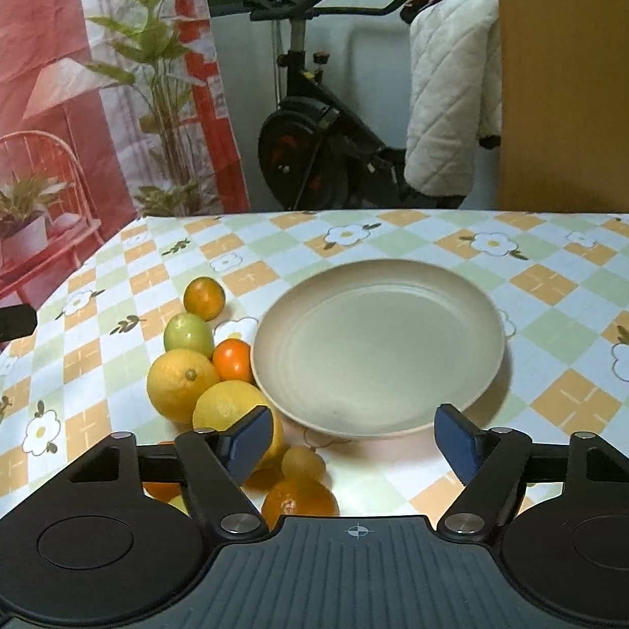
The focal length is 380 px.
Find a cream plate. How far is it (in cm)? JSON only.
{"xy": [379, 344], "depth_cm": 31.4}
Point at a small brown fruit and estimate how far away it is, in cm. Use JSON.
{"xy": [303, 464], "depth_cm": 21.7}
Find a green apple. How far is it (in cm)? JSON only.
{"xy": [189, 332], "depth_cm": 29.8}
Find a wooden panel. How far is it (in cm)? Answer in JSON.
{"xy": [590, 89], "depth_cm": 40.9}
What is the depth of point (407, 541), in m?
0.05
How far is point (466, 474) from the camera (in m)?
0.10
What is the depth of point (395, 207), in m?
1.15
